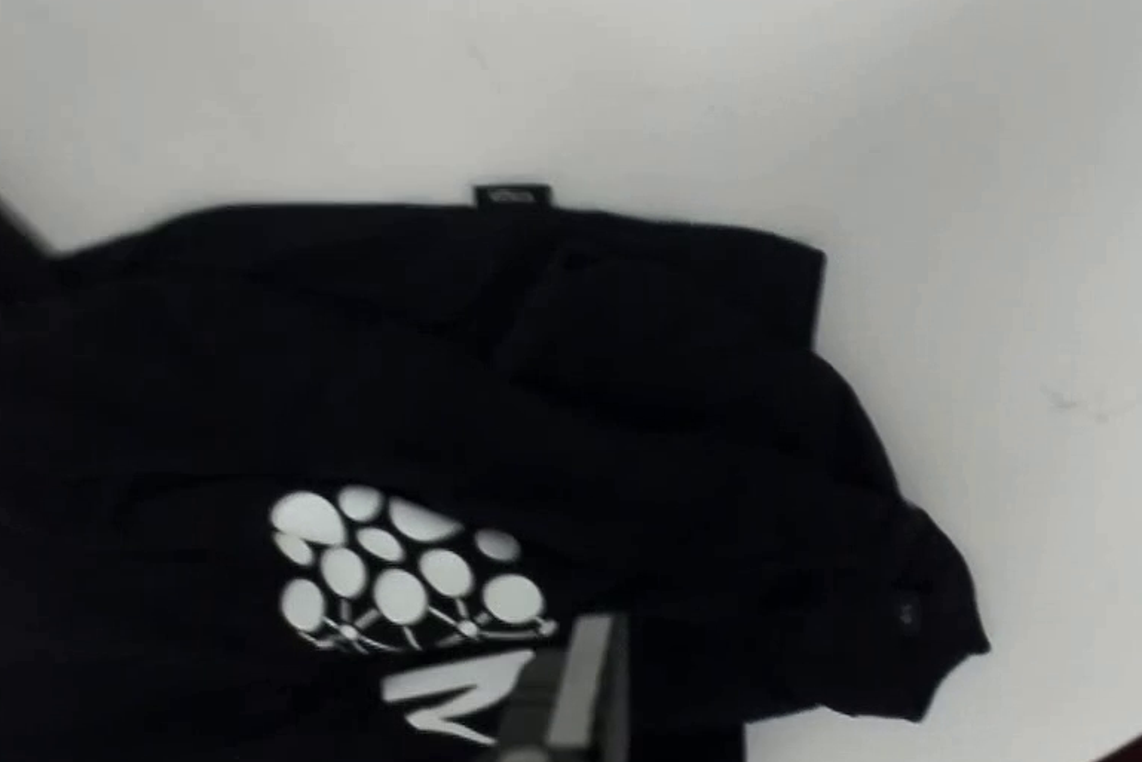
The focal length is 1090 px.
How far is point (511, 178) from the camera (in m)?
0.362
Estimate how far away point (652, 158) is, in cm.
35.6
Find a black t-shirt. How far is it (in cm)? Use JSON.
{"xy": [269, 449], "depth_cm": 38.1}
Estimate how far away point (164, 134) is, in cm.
36.6
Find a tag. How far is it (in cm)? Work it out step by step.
Location: (513, 196)
Edges: (476, 197), (551, 195)
Size in pixels = √((551 − 476)² + (197 − 195)²) = 75 px
True size ≈ 2.6 cm
Depth = focal length × true size / size in pixels = 1090 × 2.6 / 75 = 37.8 cm
